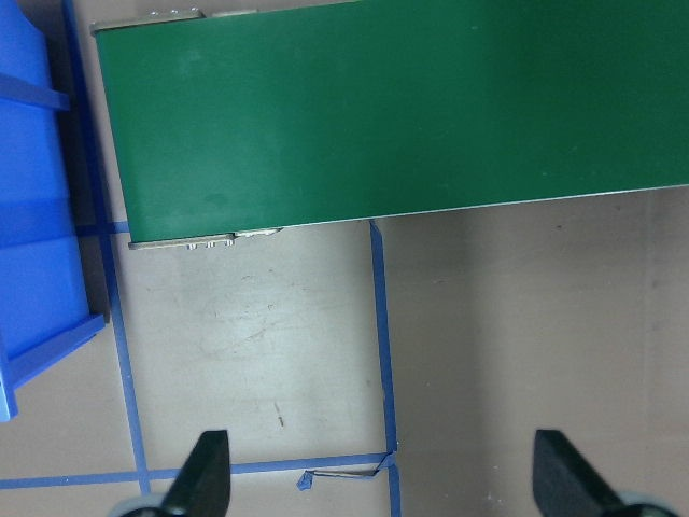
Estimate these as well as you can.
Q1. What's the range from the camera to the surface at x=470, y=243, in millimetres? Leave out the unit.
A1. 442

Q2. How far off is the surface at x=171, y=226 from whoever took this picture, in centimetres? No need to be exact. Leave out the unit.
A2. 37

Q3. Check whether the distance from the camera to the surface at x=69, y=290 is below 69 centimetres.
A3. Yes

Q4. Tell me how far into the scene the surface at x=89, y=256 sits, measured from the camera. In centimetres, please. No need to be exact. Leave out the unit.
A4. 44

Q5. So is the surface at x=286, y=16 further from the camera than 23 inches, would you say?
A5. No

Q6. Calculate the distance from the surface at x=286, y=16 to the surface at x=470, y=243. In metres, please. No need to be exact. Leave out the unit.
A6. 0.24

